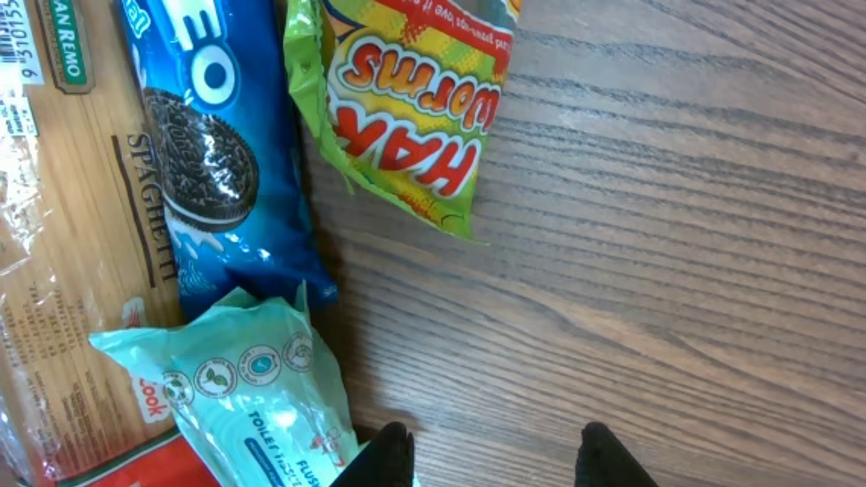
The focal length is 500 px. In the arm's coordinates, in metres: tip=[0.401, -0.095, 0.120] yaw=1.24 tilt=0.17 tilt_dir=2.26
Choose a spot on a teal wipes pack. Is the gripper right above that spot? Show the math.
Teal wipes pack: at (241, 366)
Where the gripper would land: (461, 263)
Offset right in the image ≈ -0.079 m
Offset up in the image ≈ -0.023 m
Image right, in the arm's axes = (cos(yaw), sin(yaw)) = (cos(1.24), sin(1.24)) = (0.325, 0.946)
Image up, in the arm's axes = (-sin(yaw), cos(yaw)) = (-0.946, 0.325)
Move = offset right × image right + offset up × image up = -0.079 × (0.325, 0.946) + (-0.023) × (-0.946, 0.325) = (-0.004, -0.082) m
Target = tip + move = (0.401, -0.095) + (-0.004, -0.082) = (0.397, -0.177) m
Length of the move = √((-0.004)² + (-0.082)²) = 0.082 m
Lined up (within 0.02 m)? 0.082 ≥ 0.02, so no
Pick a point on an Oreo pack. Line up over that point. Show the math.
Oreo pack: at (204, 43)
Where the gripper would land: (461, 263)
Offset right in the image ≈ -0.080 m
Offset up in the image ≈ 0.082 m
Image right, in the arm's axes = (cos(yaw), sin(yaw)) = (cos(1.24), sin(1.24)) = (0.325, 0.946)
Image up, in the arm's axes = (-sin(yaw), cos(yaw)) = (-0.946, 0.325)
Move = offset right × image right + offset up × image up = -0.080 × (0.325, 0.946) + 0.082 × (-0.946, 0.325) = (-0.104, -0.049) m
Target = tip + move = (0.401, -0.095) + (-0.104, -0.049) = (0.297, -0.144) m
Length of the move = √((-0.104)² + (-0.049)²) = 0.115 m
Already lined up (within 0.02 m)? 0.115 ≥ 0.02, so no
